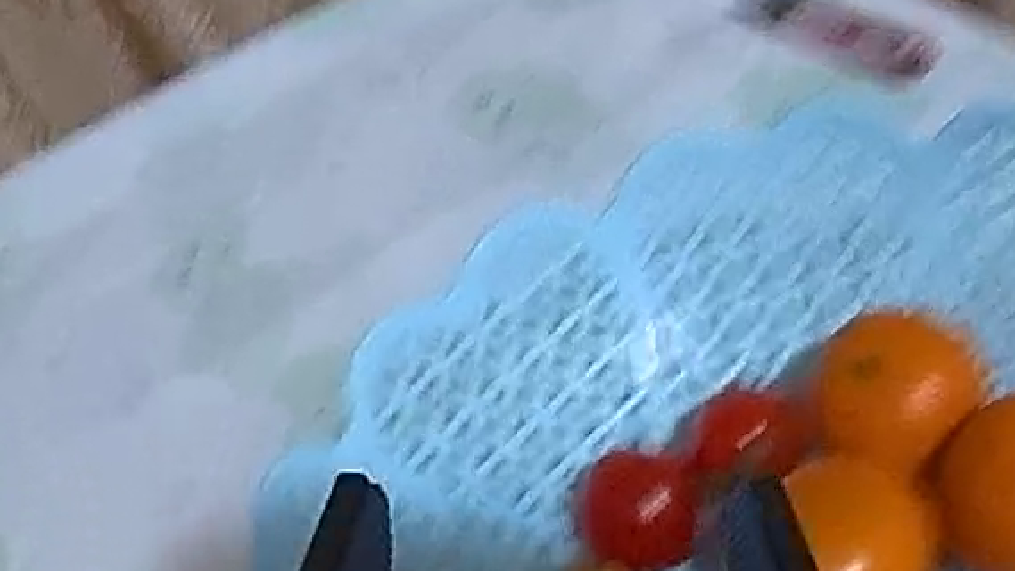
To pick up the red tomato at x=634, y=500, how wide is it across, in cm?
2.4 cm
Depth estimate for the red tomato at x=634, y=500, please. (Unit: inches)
8.6 in
